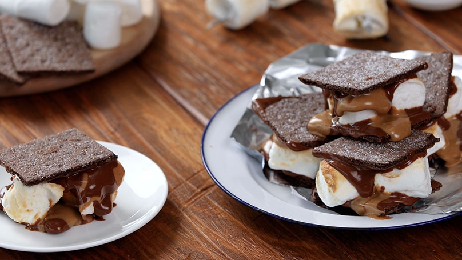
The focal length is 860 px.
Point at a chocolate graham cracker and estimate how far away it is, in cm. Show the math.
Position in the image: (362, 73)
Edges: (301, 80), (425, 65)
Apparent size = √((425 - 301)² + (80 - 65)²) = 125 px
Physical size ≈ 7.4 cm
Distance = focal length · physical size / apparent size = 860 · 7.4 / 125 = 50.9 cm
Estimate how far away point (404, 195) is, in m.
0.496
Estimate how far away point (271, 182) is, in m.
0.539
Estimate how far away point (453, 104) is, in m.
0.547
